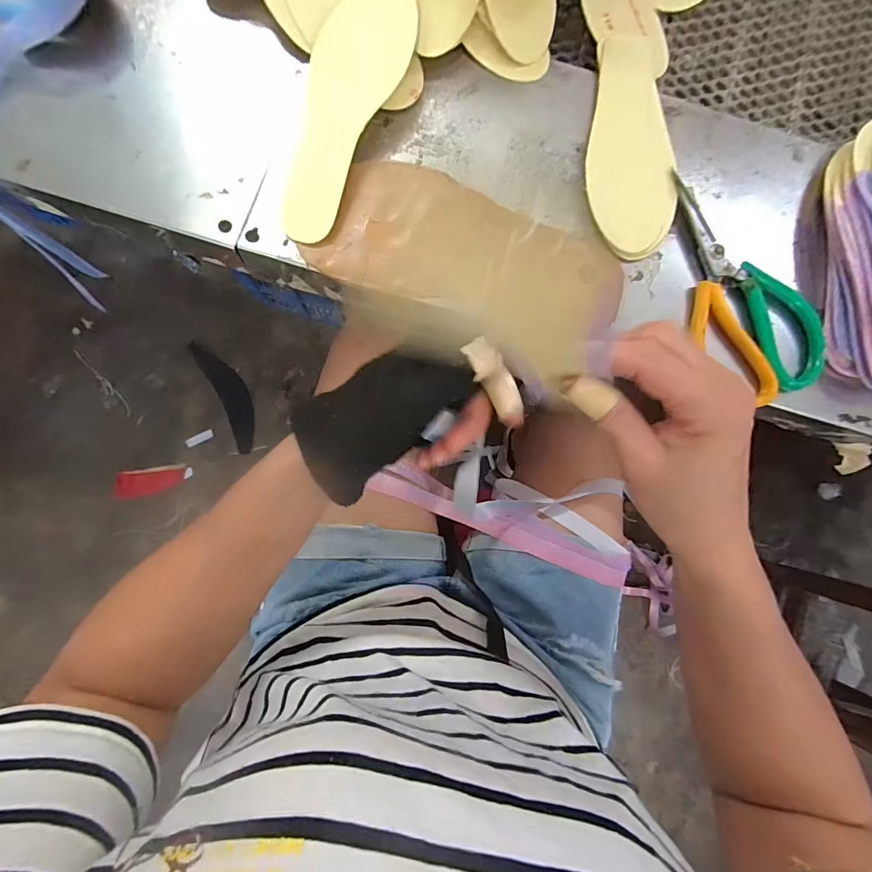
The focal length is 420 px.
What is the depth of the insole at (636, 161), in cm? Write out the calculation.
Edges: (624, 36), (633, 261)
Actual size ≈ 18.2 cm
Size in the image = √((633 − 624)² + (261 − 36)²) = 225 px
Depth = focal length × actual size / size in the image = 420 × 18.2 / 225 = 34.0 cm
